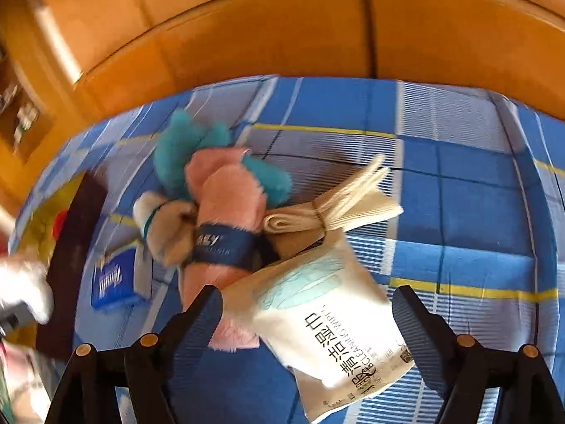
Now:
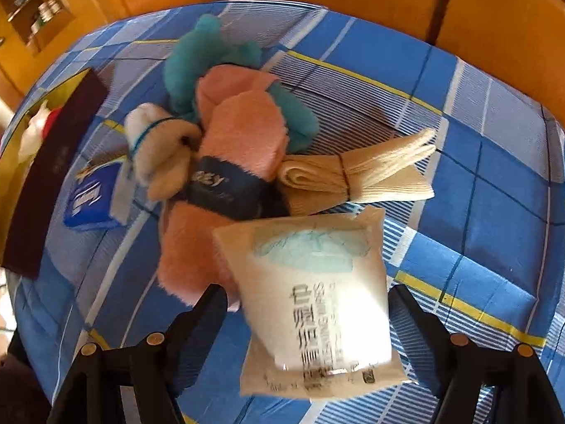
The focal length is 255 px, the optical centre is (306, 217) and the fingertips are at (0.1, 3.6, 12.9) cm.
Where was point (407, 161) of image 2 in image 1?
[367, 187]
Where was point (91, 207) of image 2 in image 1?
[115, 288]
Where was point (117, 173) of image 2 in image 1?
[134, 255]
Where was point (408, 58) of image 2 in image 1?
[355, 98]
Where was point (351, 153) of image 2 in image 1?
[323, 195]
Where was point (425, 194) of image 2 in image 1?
[394, 211]
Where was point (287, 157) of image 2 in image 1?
[269, 211]
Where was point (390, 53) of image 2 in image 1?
[339, 99]
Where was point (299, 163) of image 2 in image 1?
[278, 213]
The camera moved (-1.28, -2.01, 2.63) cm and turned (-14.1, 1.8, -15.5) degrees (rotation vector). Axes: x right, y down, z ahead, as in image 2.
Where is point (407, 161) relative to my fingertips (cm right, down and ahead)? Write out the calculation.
In image 1: (367, 187)
Lens distortion: too large to triangulate
Estimated depth: about 14.0 cm
Right of the camera: about 6.0 cm
Down from the camera: about -3.3 cm
From the fingertips = (right, down, depth) - fingertips = (6.0, -3.3, 14.0) - (0.1, 3.6, 12.9) = (5.9, -6.9, 1.1) cm
Between the fingers? no
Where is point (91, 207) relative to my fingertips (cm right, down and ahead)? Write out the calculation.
In image 1: (115, 288)
Lens distortion: too large to triangulate
Estimated depth: about 14.2 cm
Right of the camera: about -16.4 cm
Down from the camera: about -0.8 cm
From the fingertips = (right, down, depth) - fingertips = (-16.4, -0.8, 14.2) - (0.1, 3.6, 12.9) = (-16.5, -4.4, 1.3) cm
Between the fingers? no
